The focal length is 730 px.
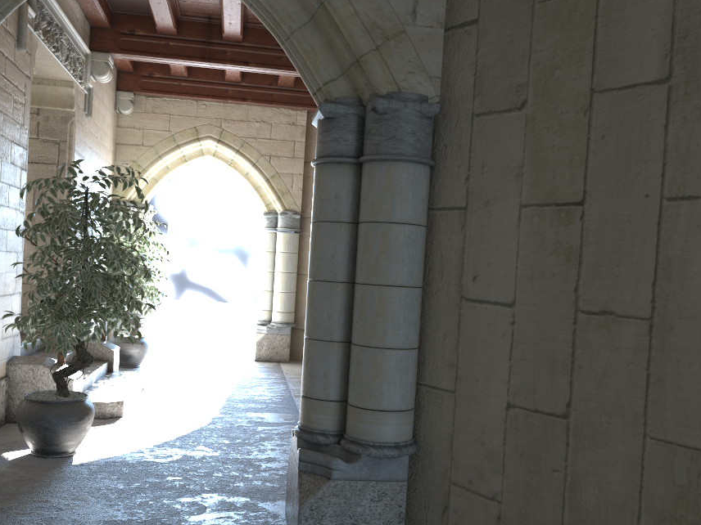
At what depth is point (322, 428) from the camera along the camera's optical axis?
2.80 metres

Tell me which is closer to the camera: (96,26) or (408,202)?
(408,202)

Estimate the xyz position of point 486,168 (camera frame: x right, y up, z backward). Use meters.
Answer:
(0.49, 0.34, -2.61)

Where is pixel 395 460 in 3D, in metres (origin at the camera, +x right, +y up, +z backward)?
(0.17, -0.74, -2.67)

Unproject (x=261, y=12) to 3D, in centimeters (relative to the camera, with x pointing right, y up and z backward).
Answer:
(-34, 96, -284)

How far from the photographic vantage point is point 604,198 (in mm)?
2227

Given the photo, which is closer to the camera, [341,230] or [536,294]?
[536,294]

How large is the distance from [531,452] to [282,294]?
6183 mm

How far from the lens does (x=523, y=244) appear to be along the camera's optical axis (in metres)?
2.46

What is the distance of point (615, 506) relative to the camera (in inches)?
83.7

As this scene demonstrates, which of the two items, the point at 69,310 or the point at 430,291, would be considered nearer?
the point at 430,291

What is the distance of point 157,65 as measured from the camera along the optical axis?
809cm

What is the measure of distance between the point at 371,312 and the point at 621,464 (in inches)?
39.4

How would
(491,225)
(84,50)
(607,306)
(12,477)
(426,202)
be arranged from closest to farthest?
(607,306) → (491,225) → (426,202) → (12,477) → (84,50)

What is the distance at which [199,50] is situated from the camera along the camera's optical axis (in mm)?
6711

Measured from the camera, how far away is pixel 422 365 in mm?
2812

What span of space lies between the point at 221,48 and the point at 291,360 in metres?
3.72

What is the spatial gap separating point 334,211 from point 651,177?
45.7 inches

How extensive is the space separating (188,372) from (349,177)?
4.86 meters

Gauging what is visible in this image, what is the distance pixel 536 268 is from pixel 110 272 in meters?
2.77

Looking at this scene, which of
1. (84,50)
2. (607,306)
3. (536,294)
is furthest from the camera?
(84,50)

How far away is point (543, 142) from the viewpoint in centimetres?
242

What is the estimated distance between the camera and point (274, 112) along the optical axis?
843 centimetres
